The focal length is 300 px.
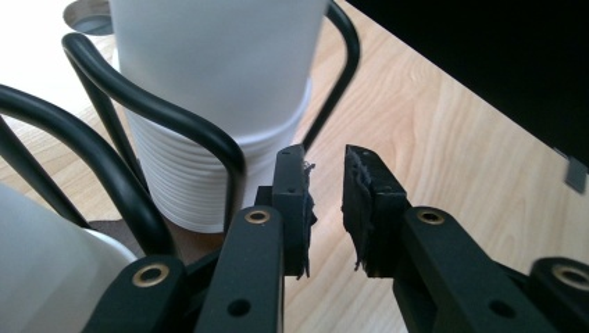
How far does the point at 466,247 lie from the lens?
0.197 ft

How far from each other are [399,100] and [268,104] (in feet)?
0.799

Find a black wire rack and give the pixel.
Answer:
[139,104]

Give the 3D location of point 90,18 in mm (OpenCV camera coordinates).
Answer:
(-178, -130, 261)

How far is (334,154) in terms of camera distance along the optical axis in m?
0.251

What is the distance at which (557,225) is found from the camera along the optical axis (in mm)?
276

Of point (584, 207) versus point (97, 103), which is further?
point (584, 207)

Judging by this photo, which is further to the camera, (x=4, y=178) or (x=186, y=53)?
(x=4, y=178)

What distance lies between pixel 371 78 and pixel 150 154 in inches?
9.88

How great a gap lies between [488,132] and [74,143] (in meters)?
0.361

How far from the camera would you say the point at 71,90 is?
217mm

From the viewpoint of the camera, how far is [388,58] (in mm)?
341

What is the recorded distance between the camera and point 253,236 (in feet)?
0.209

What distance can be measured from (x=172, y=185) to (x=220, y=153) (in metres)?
0.065

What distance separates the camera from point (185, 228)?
0.575ft

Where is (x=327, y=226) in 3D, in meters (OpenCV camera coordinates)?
(0.023, 0.043, 0.215)

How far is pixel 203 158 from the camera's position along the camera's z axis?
0.365ft

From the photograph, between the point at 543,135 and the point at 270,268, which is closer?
the point at 270,268
